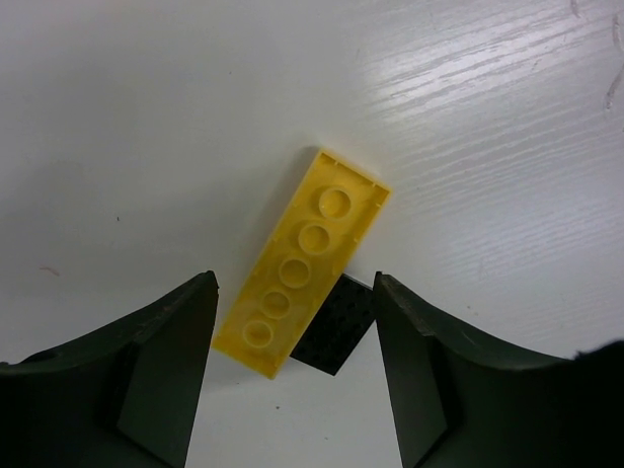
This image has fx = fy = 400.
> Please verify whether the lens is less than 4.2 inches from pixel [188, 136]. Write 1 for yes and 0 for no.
0
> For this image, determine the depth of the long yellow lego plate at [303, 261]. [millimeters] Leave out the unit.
155
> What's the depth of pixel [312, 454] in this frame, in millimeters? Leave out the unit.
207
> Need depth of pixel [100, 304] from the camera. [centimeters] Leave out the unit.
17.4
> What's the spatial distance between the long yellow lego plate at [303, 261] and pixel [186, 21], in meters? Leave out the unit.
0.097
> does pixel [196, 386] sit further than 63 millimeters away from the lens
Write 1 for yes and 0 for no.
1
